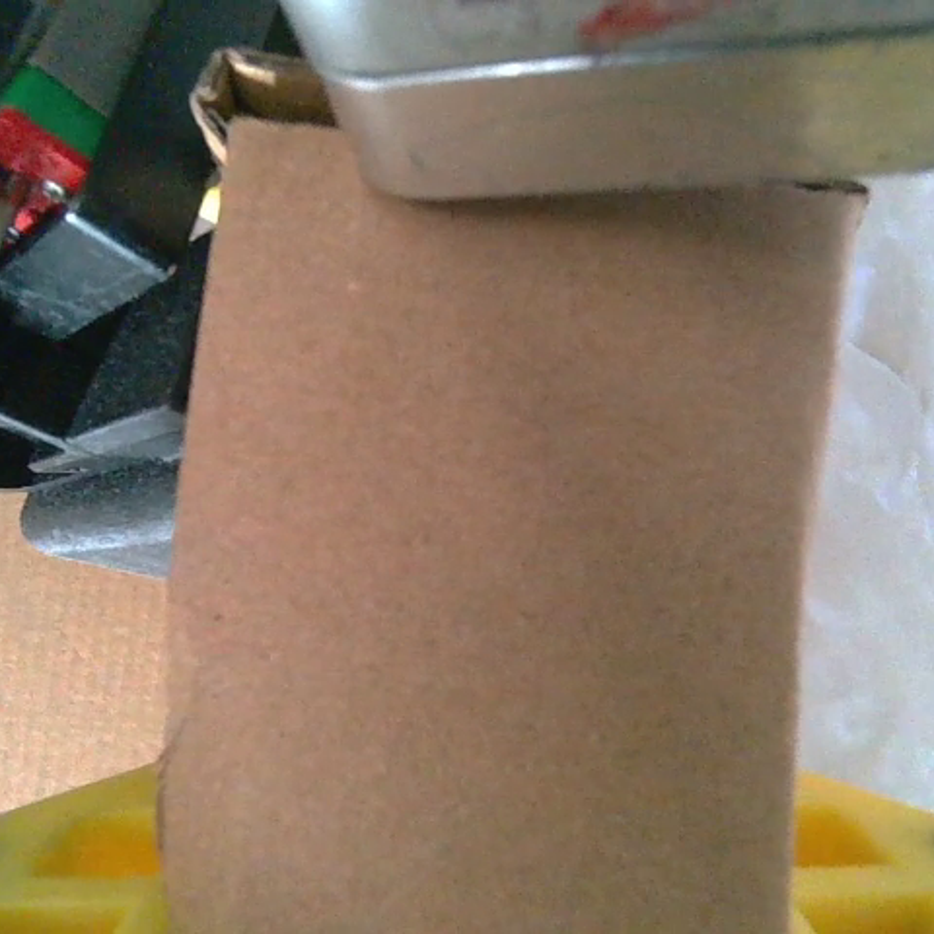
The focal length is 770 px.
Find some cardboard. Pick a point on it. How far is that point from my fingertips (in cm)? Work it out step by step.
Where the fingertips would meet: at (456, 764), depth ~ 9.3 cm
Cardboard: at (504, 442), depth ~ 4.7 cm
Ahead = object depth - fingertip depth = 4.7 - 9.3 = -4.6 cm
Right of the fingertips ~ 0.3 cm
Down from the fingertips ~ -3.7 cm
Distance = sqrt(ahead**2 + right**2 + down**2) = sqrt((-4.6)**2 + 0.3**2 + (-3.7)**2) = 5.9 cm
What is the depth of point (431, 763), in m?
0.045
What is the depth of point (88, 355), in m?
0.080
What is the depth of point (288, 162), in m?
0.049
